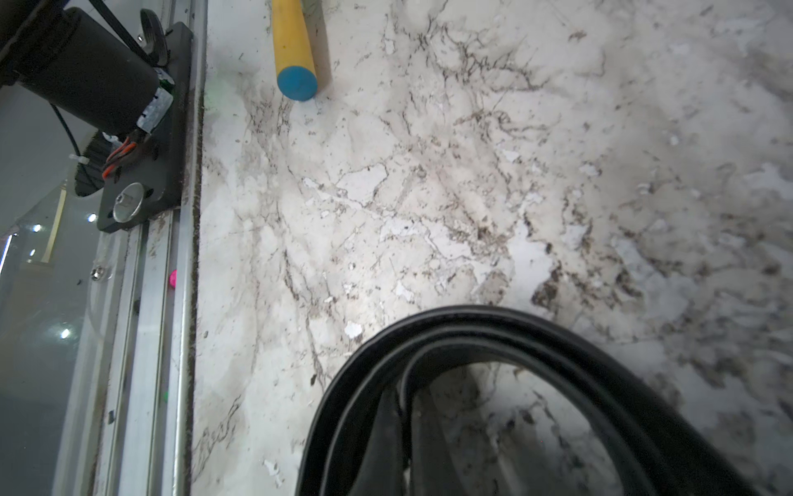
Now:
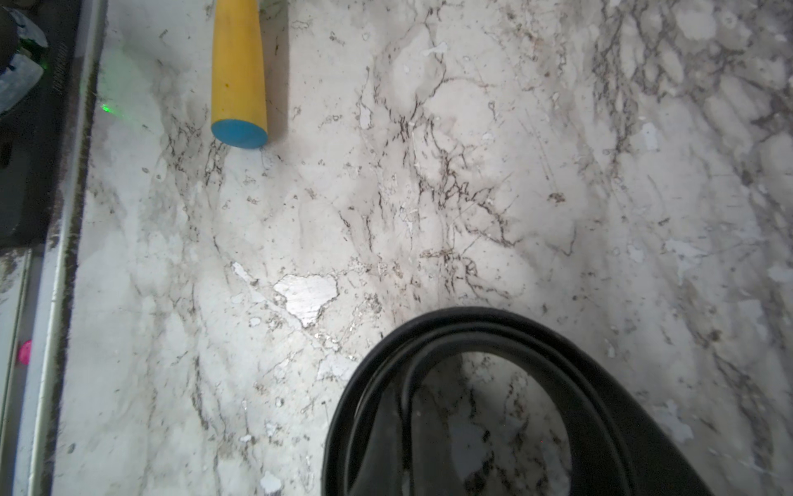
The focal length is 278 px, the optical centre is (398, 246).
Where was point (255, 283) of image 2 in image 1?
[322, 187]
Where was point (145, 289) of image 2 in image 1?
[244, 215]
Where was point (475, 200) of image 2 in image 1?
[496, 66]
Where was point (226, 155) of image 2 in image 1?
[290, 111]
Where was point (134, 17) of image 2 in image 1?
[222, 55]
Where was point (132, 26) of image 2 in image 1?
[221, 60]
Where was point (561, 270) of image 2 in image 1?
[597, 89]
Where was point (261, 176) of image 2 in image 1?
[316, 115]
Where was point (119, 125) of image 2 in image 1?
[218, 120]
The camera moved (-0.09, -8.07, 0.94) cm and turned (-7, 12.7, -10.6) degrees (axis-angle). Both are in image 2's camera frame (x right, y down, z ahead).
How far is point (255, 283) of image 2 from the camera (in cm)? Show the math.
Same point in image 1: (322, 187)
Lens distortion: small
Corrected for the turn = (322, 187) rotated by (7, -12.7, 10.6) degrees = (264, 122)
Disparity in y = 122 - 283 = -161 px
Pixels from centre = 122 - 246 = -124 px
Depth = (focal length * move down - pixels from centre * move ahead) / disparity = (278 * (-8.07) - (-124) * 0.94) / (-161) = (-2243.46 - (-116.56)) / (-161) = -2126.9 / (-161) = 13.2 cm
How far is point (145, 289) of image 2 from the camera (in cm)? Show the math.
Same point in image 1: (244, 215)
Lens distortion: small
Corrected for the turn = (244, 215) rotated by (7, -12.7, 10.6) degrees = (158, 131)
Disparity in y = 131 - 289 = -158 px
Pixels from centre = 131 - 246 = -115 px
Depth = (focal length * move down - pixels from centre * move ahead) / disparity = (278 * (-8.07) - (-115) * 0.94) / (-158) = (-2243.46 - (-108.1)) / (-158) = -2135.36 / (-158) = 13.5 cm
